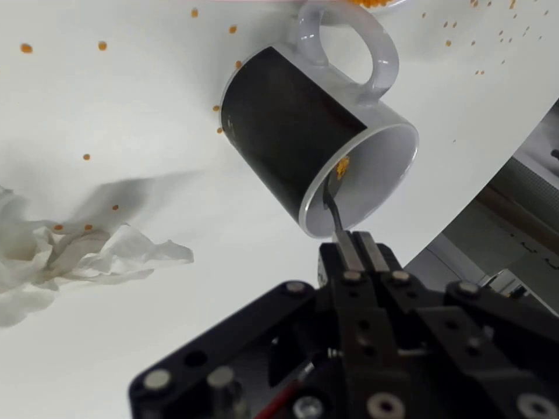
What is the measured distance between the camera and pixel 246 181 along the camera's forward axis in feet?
1.101

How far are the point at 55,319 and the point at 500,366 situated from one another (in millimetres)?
332

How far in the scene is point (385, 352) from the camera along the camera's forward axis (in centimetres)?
8.6

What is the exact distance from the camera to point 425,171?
552 mm

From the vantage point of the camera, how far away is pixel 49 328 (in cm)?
32.3

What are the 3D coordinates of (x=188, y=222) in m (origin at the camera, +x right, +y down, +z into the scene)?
(-0.075, 0.011, 0.330)

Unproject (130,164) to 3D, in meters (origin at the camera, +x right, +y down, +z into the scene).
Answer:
(-0.096, -0.029, 0.255)

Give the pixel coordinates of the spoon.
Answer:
[333, 212]

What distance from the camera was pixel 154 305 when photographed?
38.8 cm

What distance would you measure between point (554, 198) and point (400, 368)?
267.2 cm

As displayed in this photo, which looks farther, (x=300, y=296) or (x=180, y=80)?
(x=180, y=80)

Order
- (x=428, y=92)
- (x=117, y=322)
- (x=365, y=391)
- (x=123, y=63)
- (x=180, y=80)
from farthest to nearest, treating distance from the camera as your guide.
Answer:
1. (x=428, y=92)
2. (x=117, y=322)
3. (x=180, y=80)
4. (x=123, y=63)
5. (x=365, y=391)

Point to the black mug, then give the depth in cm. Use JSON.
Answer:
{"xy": [286, 128], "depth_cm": 22.1}

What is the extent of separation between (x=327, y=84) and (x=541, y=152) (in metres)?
1.767

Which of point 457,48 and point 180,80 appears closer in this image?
point 180,80

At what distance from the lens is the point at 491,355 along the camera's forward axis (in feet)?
0.281

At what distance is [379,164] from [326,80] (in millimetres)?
73

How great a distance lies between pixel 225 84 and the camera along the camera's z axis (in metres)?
0.254

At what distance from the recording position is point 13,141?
0.203 metres
